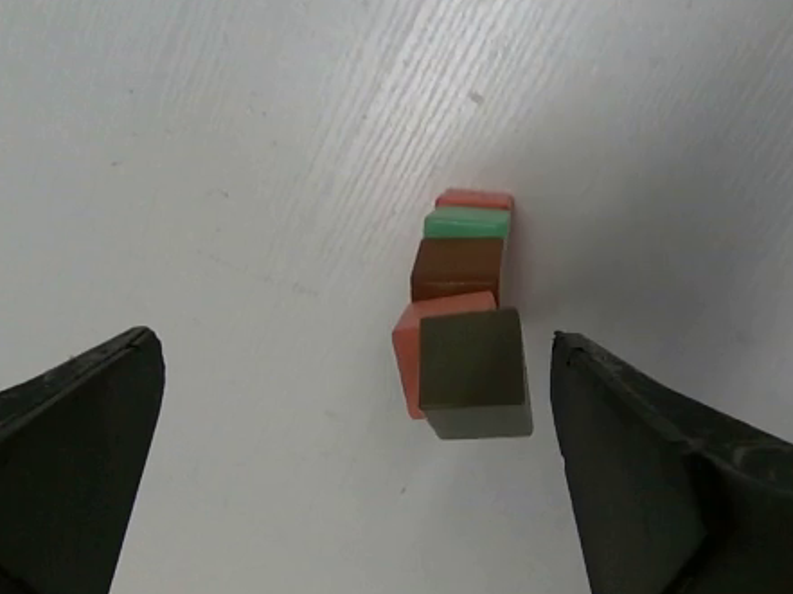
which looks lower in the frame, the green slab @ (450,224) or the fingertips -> The fingertips
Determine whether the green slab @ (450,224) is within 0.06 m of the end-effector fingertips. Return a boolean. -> False
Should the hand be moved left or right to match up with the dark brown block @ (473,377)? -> Right
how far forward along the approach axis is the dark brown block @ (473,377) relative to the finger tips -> 20 mm
